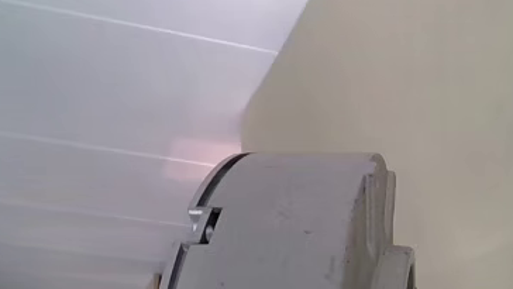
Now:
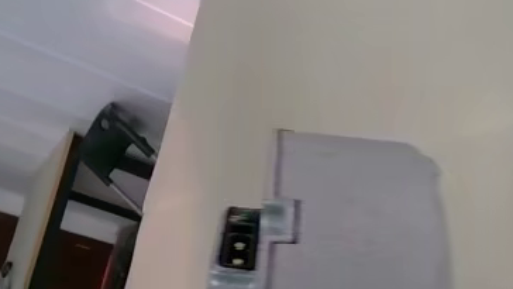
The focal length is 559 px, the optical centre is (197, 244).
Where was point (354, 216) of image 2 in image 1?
moved
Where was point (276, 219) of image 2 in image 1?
moved
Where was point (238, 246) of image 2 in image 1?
on the gripper
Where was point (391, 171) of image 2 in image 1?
moved
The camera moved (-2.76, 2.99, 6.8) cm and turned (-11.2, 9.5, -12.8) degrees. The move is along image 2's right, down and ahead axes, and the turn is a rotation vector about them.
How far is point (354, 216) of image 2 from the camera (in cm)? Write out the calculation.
Same point in image 1: it moved, so can't triangulate
Depth by eye ≈ 8.0 cm
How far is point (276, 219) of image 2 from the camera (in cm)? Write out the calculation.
Same point in image 1: it moved, so can't triangulate
Depth by eye ≈ 8.1 cm
